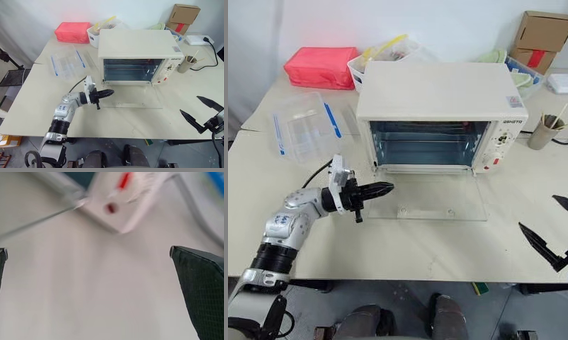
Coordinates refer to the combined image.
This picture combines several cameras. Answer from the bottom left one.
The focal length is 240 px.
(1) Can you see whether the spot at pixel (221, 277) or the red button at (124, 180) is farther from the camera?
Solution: The red button at (124, 180)
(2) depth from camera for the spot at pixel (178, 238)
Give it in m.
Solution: Roughly 0.375 m
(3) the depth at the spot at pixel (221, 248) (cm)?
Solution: Roughly 39.9 cm
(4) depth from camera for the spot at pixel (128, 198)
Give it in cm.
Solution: Roughly 25.7 cm
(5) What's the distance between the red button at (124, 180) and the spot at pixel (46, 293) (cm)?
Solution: Roughly 14.0 cm
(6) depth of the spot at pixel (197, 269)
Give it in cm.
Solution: Roughly 8.9 cm
